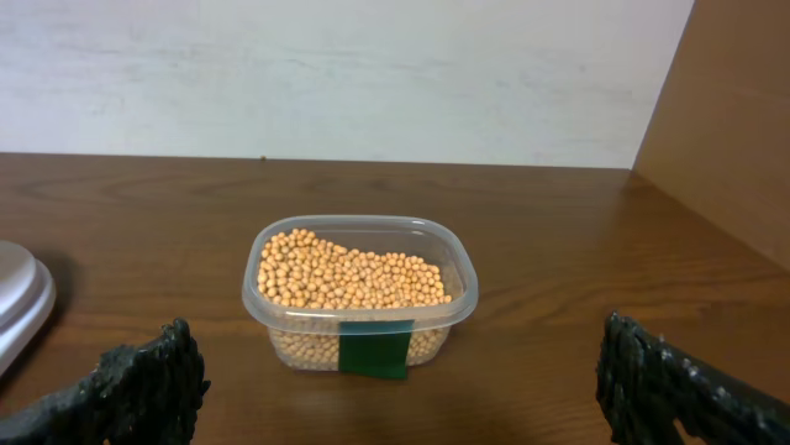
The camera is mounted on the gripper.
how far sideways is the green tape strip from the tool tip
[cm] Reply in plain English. I'd say 1.4 centimeters to the left.
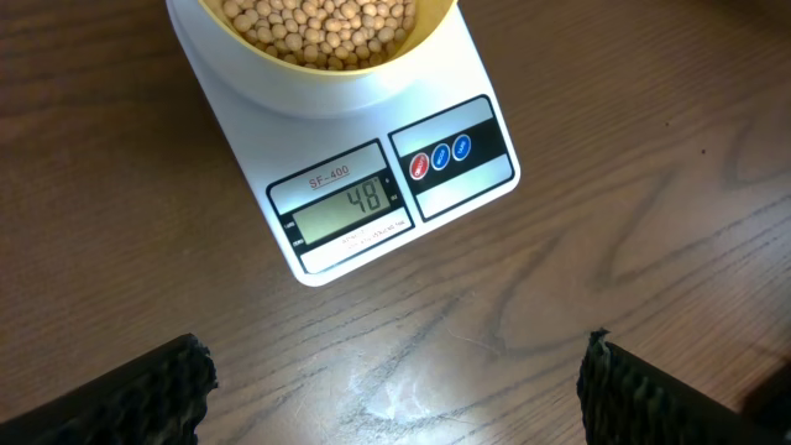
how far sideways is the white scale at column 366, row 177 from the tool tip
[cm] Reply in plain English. I'd say 1.8 centimeters to the left.
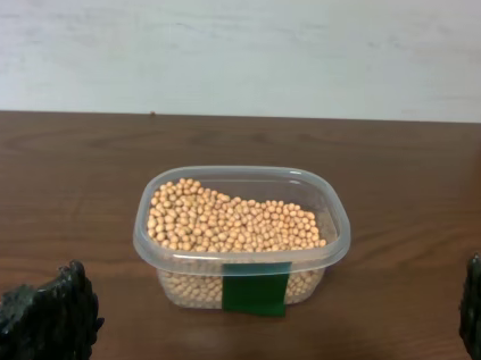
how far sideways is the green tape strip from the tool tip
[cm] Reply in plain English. I'd say 1.2 centimeters to the left.
